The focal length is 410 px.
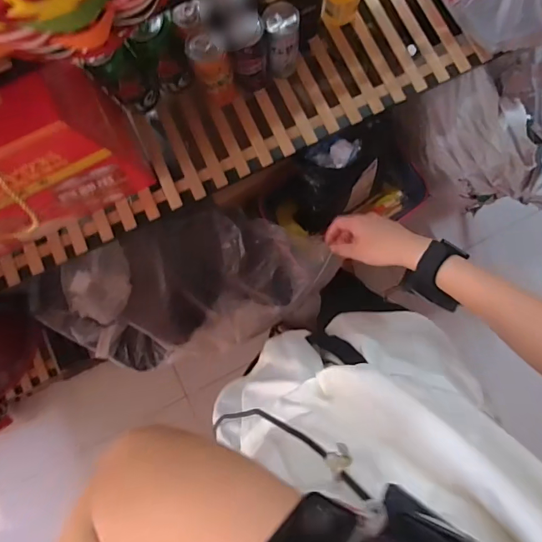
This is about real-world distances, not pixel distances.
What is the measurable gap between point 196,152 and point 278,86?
0.177 metres

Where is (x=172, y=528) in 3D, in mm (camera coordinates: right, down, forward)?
(-47, 120, 222)

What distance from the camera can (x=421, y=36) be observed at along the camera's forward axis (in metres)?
0.631

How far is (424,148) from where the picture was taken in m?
0.806

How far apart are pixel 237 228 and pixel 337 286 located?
68.4cm

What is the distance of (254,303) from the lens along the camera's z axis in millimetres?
864

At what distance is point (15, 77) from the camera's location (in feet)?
1.182

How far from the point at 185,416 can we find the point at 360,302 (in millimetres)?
658

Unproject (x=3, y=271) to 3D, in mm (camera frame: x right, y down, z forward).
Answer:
(-427, -5, 672)

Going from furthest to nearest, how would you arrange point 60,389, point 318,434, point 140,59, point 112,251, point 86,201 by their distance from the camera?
point 60,389
point 112,251
point 86,201
point 140,59
point 318,434

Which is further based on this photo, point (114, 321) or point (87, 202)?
point (114, 321)

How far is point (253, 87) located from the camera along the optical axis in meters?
0.642

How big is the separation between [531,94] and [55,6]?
0.839 m

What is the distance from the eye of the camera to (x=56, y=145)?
1.356 feet

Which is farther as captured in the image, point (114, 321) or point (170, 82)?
point (114, 321)

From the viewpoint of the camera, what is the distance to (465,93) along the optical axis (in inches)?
27.42

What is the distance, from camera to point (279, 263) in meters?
0.809

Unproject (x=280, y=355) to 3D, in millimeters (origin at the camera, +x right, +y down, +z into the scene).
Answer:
(15, 113, 605)

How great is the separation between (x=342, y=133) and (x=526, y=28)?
12.52 inches

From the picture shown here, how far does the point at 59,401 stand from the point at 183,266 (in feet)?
2.989

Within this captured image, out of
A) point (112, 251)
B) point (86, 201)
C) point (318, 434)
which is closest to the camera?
point (318, 434)

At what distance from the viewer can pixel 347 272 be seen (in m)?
1.337
